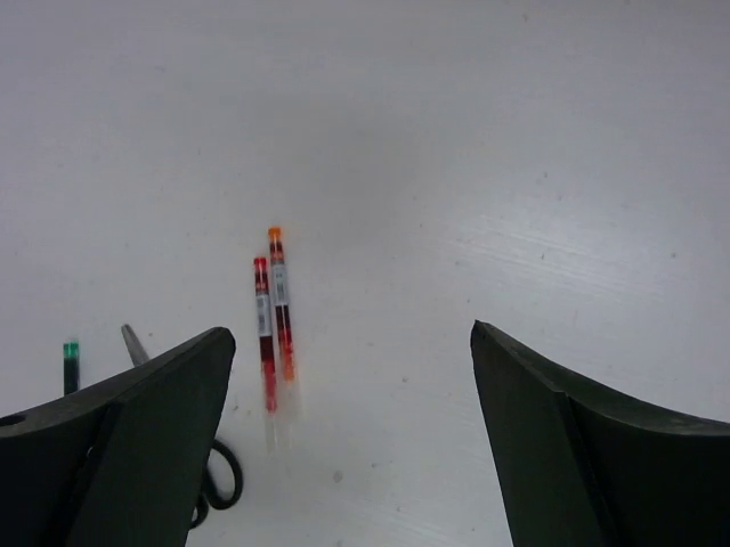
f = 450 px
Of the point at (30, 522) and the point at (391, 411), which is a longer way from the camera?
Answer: That would be the point at (391, 411).
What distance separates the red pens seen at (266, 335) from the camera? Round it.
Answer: Close to 33 centimetres.
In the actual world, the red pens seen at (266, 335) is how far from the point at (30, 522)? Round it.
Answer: Best guess: 26 centimetres.
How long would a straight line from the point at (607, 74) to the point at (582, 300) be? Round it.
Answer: About 17 centimetres apart.
